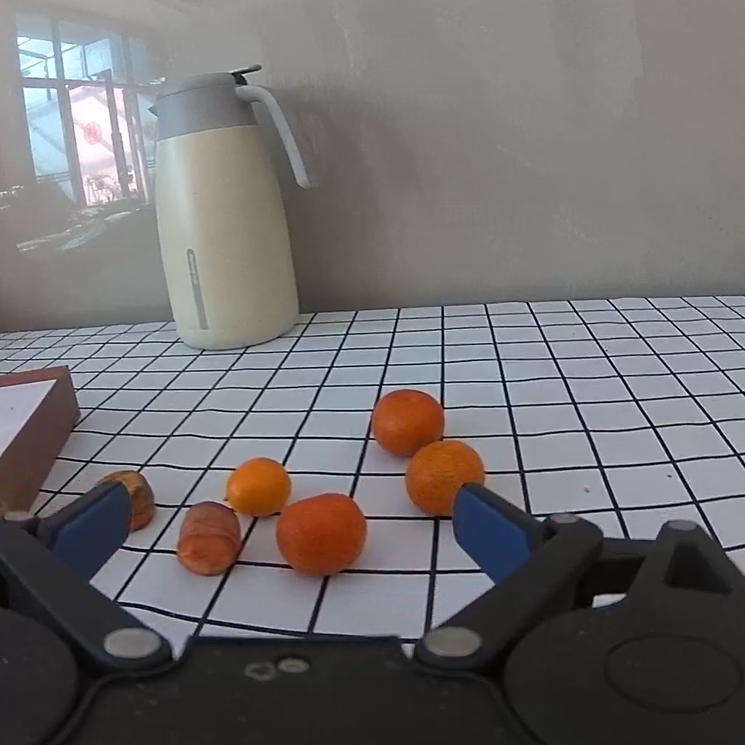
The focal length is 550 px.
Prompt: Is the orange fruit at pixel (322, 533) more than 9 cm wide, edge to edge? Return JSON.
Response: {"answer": false}

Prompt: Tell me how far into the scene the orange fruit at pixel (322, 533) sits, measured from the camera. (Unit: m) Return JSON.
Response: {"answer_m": 0.221}

